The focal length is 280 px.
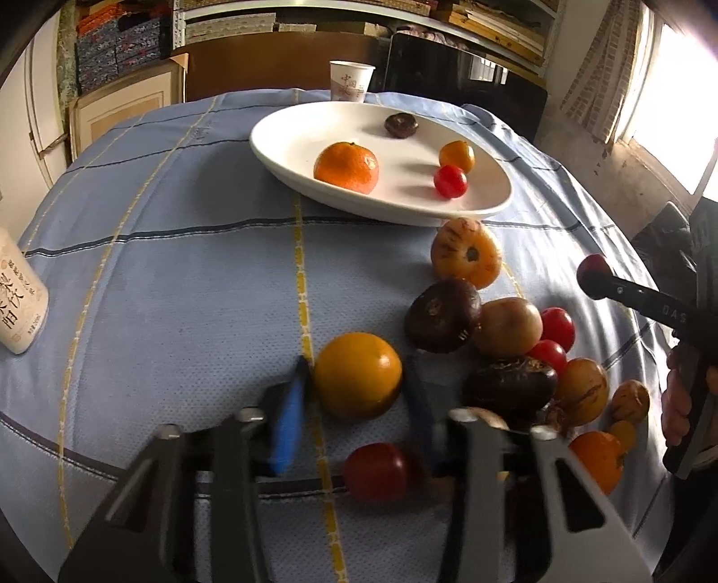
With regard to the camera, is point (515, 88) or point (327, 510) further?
point (515, 88)

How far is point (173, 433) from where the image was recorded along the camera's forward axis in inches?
2.48

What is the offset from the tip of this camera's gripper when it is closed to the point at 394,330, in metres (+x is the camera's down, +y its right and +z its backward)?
(-0.016, 0.022, -0.019)

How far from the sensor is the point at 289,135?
0.815 feet

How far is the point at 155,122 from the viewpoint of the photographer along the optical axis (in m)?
0.315

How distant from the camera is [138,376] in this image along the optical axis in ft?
0.355

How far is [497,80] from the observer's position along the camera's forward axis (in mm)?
952

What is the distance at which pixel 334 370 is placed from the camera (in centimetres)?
10.2

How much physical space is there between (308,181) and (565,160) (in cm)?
170.8

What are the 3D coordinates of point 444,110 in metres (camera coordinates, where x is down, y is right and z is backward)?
(-0.403, 0.196, -0.481)

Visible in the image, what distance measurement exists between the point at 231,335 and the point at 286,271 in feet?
0.169

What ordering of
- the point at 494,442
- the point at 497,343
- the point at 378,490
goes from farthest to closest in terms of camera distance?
the point at 497,343 → the point at 378,490 → the point at 494,442

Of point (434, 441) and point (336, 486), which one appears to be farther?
point (336, 486)

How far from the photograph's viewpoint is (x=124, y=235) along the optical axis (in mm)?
161

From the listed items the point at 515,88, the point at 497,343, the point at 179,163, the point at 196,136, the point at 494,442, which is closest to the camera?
the point at 494,442

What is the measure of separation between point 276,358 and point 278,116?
0.253 metres

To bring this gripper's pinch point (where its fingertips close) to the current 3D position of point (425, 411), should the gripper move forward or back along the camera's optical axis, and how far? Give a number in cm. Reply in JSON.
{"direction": "back", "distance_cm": 4.8}

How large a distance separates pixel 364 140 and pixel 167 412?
0.319 metres

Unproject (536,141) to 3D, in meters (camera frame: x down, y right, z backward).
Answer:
(-0.954, 1.117, -1.229)

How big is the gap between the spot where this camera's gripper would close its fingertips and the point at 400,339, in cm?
3.2

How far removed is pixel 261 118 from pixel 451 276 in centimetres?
35.4

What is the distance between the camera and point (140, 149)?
251 mm

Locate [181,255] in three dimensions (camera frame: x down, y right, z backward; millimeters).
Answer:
(-27, -116, -158)

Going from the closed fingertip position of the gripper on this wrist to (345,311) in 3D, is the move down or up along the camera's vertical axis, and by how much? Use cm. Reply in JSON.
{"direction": "up", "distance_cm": 2.6}

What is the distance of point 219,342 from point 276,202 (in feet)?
0.395

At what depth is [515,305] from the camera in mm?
121

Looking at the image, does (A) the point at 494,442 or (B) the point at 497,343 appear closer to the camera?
(A) the point at 494,442
